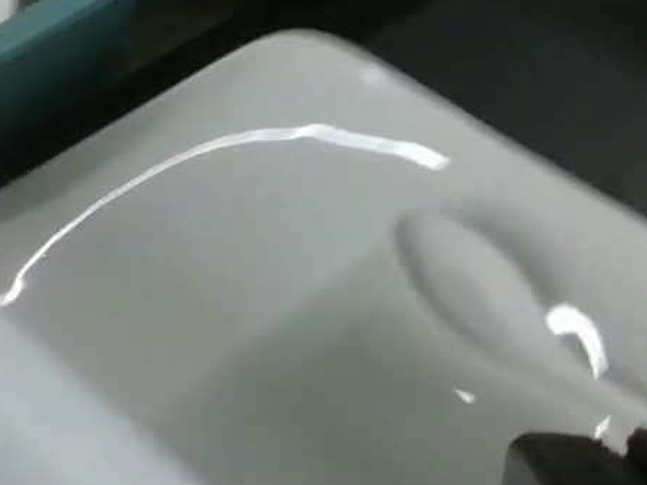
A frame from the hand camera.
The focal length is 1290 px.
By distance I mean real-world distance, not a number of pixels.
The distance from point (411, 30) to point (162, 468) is 396 mm.
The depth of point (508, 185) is 528 mm.
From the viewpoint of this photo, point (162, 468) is 267 mm away.
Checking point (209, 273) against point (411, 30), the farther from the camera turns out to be point (411, 30).
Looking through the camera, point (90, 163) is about 501 mm away.
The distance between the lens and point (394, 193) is 523 mm.
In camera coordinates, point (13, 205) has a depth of 480 mm.
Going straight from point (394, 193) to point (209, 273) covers 87 mm.
